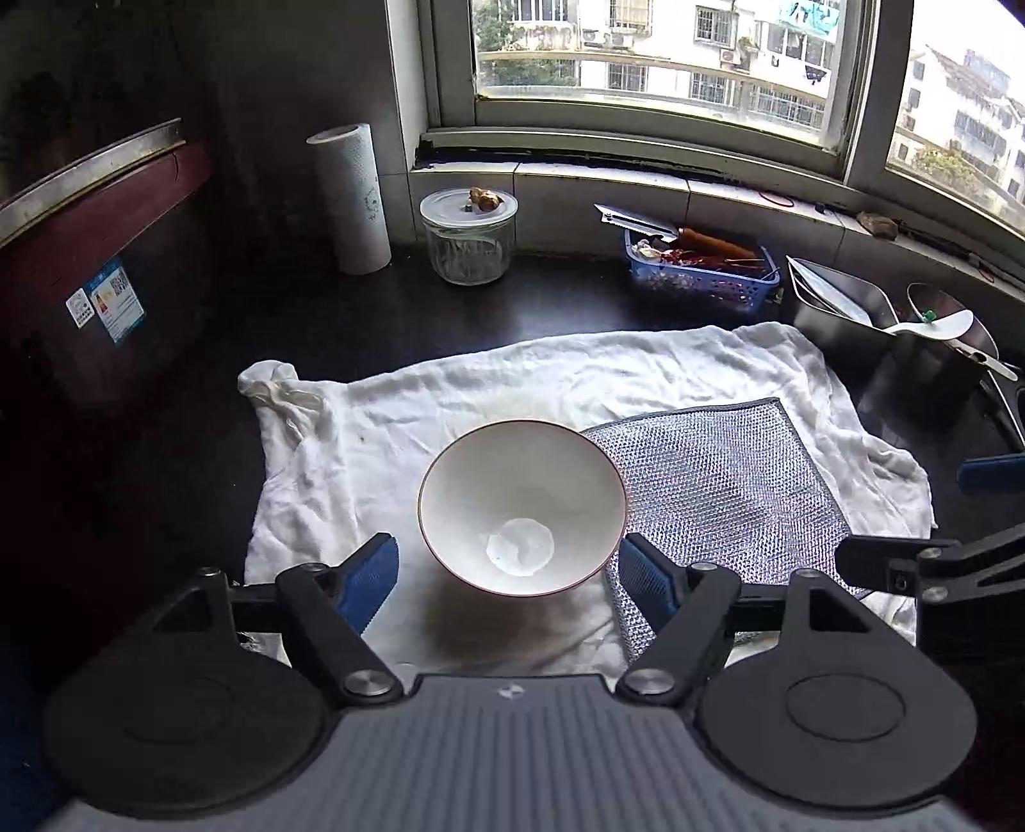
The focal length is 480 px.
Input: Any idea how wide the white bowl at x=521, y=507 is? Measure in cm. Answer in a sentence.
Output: The physical width of the white bowl at x=521, y=507 comes out to 11.6 centimeters.
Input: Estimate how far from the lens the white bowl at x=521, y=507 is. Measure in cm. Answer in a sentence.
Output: The white bowl at x=521, y=507 lies at roughly 30.2 centimeters from the camera.
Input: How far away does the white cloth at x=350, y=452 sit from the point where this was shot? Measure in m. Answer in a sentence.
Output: From the viewpoint of this photo, the white cloth at x=350, y=452 is 0.359 meters away.
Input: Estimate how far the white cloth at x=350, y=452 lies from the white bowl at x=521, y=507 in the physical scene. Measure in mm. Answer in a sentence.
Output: The segment joining the white bowl at x=521, y=507 and the white cloth at x=350, y=452 has a length of 146 millimeters.
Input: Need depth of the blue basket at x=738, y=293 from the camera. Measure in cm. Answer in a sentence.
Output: The blue basket at x=738, y=293 appears at a camera distance of 44.0 centimeters.
